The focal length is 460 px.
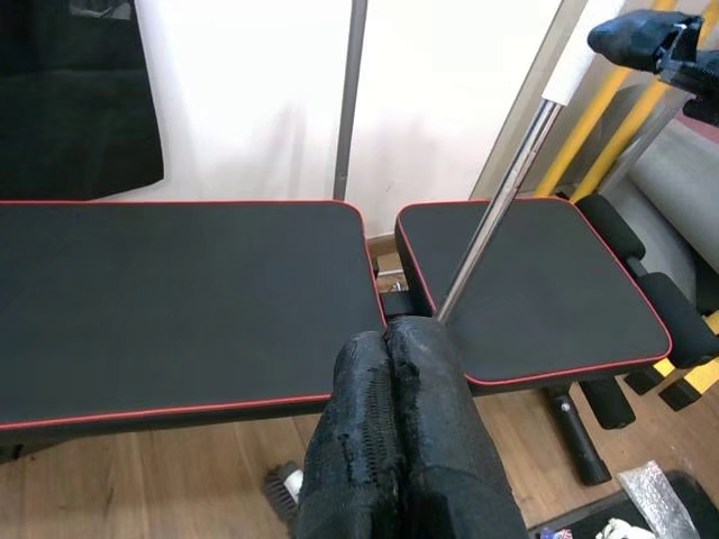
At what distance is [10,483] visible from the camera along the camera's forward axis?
0.697 m

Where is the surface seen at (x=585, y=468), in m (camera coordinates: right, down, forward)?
(0.406, 0.369, 0.836)

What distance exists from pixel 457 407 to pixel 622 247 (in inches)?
25.45

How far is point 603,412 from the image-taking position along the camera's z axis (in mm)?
731

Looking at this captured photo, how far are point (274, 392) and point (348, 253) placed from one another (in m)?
0.191

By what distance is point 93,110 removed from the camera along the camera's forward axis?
1.860ft

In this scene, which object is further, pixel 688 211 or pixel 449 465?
pixel 688 211

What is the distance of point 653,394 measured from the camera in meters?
1.003

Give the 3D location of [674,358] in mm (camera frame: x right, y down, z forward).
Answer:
(372, 107, 545)

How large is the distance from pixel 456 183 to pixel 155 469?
837 mm

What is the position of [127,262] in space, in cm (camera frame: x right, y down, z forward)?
(-25.5, -0.8, 47.9)

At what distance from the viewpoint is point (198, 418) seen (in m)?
0.397

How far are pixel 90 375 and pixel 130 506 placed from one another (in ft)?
1.446

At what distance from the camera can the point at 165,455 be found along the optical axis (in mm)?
762

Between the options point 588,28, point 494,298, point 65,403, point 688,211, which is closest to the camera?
point 588,28

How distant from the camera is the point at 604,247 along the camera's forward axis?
24.31 inches

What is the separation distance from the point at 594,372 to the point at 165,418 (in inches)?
17.06

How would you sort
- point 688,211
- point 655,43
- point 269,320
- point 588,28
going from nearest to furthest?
point 655,43 → point 588,28 → point 269,320 → point 688,211

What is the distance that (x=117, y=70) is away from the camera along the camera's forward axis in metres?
0.551

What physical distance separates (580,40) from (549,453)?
2.622ft

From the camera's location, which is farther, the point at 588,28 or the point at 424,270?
the point at 424,270

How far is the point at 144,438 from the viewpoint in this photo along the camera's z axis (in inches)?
30.45

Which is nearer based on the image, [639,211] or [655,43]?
[655,43]
